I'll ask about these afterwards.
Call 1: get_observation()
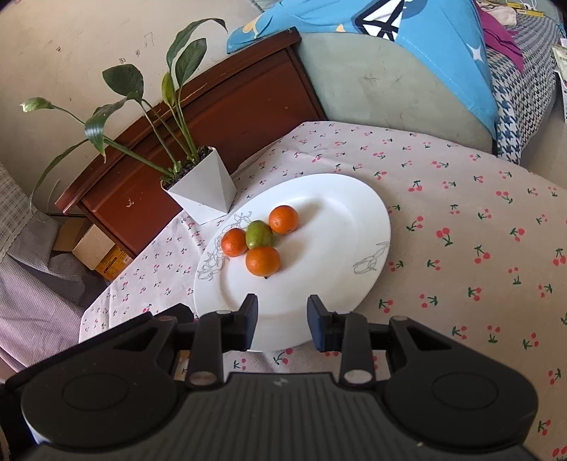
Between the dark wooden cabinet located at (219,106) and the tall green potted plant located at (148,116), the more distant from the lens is the dark wooden cabinet.
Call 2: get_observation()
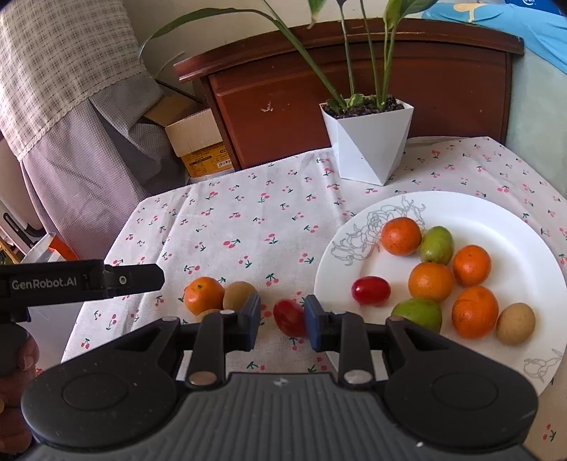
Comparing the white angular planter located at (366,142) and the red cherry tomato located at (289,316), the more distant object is the white angular planter.
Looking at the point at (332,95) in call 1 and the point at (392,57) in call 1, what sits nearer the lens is the point at (392,57) in call 1.
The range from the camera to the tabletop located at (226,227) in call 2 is 27.8 cm.
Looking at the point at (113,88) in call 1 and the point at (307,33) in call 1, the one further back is the point at (307,33) in call 1.
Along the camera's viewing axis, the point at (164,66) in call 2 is 58.1 cm out.
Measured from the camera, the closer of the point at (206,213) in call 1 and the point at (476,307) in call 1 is the point at (476,307) in call 1.
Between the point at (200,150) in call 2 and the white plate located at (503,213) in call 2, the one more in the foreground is the white plate located at (503,213) in call 2.
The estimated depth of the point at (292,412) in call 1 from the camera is 4.6 cm.
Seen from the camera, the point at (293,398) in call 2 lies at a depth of 5.0 cm.
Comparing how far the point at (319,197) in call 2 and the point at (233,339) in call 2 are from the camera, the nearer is the point at (233,339) in call 2.
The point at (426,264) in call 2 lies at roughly 15.2 cm from the camera.
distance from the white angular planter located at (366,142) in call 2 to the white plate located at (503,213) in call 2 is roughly 14.9 cm
